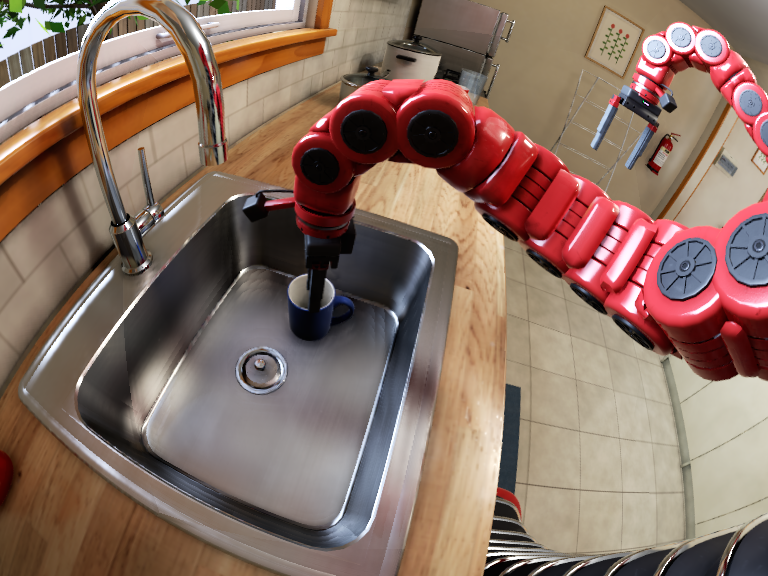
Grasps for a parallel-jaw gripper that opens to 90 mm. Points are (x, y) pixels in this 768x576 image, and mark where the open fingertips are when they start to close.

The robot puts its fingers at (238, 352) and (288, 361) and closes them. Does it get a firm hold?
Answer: No

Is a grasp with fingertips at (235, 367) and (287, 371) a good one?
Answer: Yes

